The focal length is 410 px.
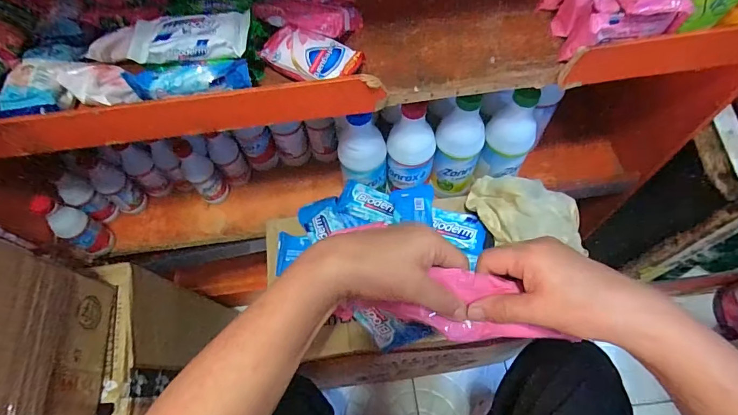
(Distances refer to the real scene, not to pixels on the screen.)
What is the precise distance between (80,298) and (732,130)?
2.610 feet

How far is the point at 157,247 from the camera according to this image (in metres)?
0.646

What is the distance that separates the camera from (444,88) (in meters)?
0.420

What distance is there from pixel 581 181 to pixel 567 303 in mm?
418

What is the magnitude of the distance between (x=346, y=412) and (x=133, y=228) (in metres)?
0.542

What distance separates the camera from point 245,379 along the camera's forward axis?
0.271 meters

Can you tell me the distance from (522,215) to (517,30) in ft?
0.752

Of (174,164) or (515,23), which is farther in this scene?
(174,164)

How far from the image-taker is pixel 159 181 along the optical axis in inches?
25.76

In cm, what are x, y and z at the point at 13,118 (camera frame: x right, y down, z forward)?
(-33.0, -8.3, 37.7)

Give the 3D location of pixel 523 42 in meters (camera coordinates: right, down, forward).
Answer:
(0.165, -0.176, 0.433)

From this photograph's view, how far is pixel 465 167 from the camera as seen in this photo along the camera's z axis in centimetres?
58.5

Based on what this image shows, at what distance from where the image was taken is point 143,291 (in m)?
0.515

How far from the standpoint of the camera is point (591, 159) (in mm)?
657

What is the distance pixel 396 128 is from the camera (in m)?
0.532

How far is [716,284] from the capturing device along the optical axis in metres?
0.857

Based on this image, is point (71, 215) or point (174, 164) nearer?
point (71, 215)

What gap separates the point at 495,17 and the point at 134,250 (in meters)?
0.622

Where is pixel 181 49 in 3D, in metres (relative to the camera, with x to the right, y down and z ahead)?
(-0.171, -0.144, 0.370)

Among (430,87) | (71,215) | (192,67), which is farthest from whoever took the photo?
(71,215)

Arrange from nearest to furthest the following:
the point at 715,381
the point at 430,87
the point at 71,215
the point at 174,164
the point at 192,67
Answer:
1. the point at 715,381
2. the point at 192,67
3. the point at 430,87
4. the point at 71,215
5. the point at 174,164

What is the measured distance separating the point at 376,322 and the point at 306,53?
30.3cm

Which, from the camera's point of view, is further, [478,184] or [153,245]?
[153,245]
